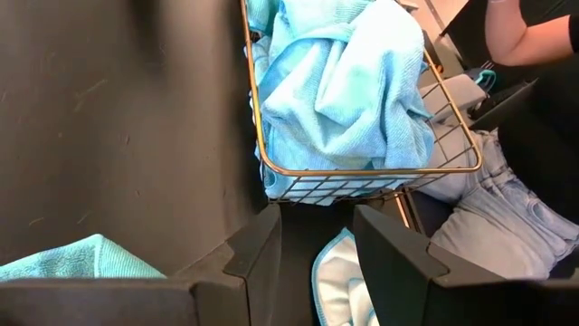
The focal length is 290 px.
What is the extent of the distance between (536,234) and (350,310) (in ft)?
2.018

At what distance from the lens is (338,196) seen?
12.78 inches

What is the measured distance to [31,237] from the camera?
0.253 m

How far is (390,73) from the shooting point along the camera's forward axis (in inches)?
8.66

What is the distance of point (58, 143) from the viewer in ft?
0.978

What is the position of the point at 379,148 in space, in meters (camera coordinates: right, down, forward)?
(0.070, -0.014, 0.236)

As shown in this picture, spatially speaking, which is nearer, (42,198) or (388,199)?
(42,198)

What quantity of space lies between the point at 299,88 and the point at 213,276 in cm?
20.6

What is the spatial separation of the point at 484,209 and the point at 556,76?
31.6 cm

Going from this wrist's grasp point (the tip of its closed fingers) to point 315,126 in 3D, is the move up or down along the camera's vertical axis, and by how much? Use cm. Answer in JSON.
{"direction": "up", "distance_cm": 5.2}

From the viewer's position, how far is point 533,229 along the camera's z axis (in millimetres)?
654

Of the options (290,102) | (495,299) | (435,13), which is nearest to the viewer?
(495,299)

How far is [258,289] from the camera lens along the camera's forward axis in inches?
2.64

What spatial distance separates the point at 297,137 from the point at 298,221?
116 mm

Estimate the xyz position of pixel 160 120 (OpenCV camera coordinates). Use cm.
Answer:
(-15.5, -5.3, 34.5)

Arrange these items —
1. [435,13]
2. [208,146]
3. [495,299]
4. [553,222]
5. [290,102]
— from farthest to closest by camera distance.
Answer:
[435,13] → [553,222] → [208,146] → [290,102] → [495,299]

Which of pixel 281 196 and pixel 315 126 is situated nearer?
pixel 315 126

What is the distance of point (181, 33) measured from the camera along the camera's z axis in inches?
16.80

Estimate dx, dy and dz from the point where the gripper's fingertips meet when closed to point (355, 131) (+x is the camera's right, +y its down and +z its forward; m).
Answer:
(0.040, -0.046, 0.122)

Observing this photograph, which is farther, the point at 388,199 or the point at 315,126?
the point at 388,199

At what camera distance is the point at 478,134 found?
0.786 m

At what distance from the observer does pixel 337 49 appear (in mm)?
249

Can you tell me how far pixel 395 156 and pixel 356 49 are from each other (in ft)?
0.295

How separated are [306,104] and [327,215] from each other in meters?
0.156

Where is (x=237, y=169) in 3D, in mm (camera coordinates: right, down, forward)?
(-64, 5, 344)

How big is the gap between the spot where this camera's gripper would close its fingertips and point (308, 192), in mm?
187

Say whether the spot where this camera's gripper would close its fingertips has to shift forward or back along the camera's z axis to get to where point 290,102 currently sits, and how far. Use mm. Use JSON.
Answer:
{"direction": "forward", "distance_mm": 131}
